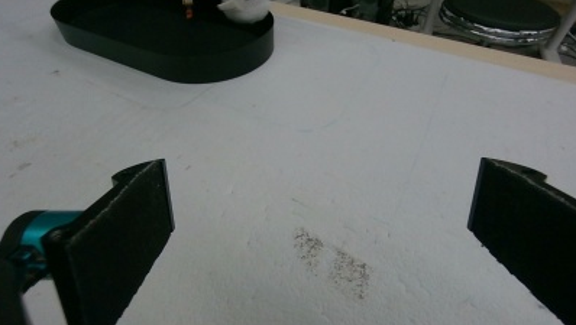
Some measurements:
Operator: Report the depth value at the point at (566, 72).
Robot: 32.4 cm.
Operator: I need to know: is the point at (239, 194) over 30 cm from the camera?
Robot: No.
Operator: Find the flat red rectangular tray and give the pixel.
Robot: No flat red rectangular tray in this image.
